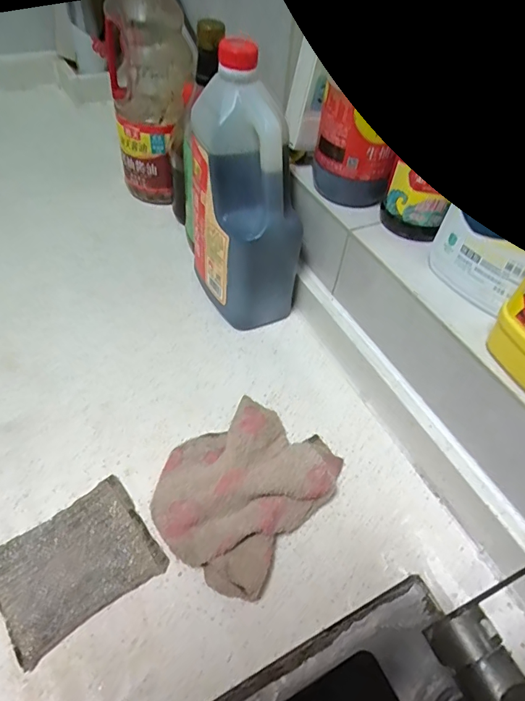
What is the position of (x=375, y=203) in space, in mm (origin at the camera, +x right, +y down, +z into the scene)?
(119, -155, 493)

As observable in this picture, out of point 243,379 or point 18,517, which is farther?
point 243,379

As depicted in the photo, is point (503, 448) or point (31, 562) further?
point (503, 448)

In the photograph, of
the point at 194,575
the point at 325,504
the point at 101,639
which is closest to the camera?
the point at 101,639

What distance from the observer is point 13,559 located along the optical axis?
0.359 metres

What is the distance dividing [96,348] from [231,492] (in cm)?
23.6

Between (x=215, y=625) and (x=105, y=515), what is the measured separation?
0.401 feet

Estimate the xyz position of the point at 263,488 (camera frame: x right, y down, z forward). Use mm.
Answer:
(1, 111, 375)

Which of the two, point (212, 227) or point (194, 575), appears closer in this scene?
point (194, 575)

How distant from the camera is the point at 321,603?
14.45 inches

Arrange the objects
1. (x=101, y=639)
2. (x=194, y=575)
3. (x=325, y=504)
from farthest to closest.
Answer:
(x=325, y=504)
(x=194, y=575)
(x=101, y=639)

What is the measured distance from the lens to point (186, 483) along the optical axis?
0.397 m

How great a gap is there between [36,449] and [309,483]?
251 mm

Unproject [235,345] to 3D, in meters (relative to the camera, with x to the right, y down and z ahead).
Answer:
(-0.031, -0.006, 0.531)

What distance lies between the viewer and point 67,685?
0.320m

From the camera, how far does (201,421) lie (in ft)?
1.504

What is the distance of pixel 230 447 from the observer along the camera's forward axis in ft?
1.362

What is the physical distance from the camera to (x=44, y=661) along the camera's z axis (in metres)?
0.326

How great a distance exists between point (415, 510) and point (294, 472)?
0.130m

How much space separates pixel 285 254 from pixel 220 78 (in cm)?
17.3

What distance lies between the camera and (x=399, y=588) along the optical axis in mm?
382

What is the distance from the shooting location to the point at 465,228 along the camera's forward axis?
38.7cm

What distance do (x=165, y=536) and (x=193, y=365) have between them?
18.3 cm
